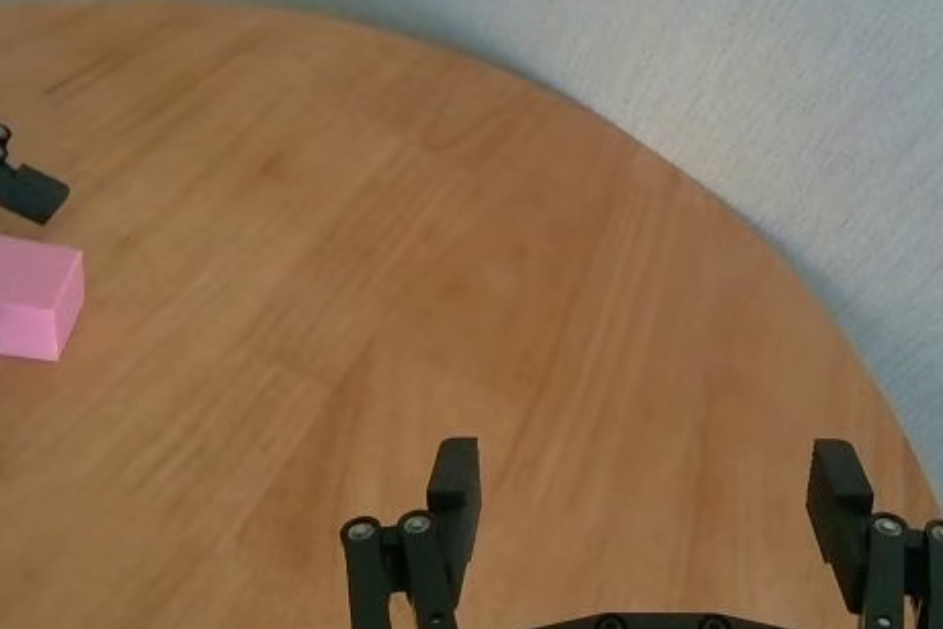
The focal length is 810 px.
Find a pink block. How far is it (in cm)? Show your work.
Pixel: (15, 296)
Edges: (7, 355), (27, 240)
Size in the image = sqrt((27 - 7)^2 + (355 - 240)^2) = 117 px
Real size ≈ 4.2 cm
Distance from the camera = focal length * real size / size in the image = 810 * 4.2 / 117 = 29.1 cm
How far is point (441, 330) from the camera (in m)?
0.371
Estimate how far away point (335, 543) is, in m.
0.287
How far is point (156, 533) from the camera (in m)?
0.267
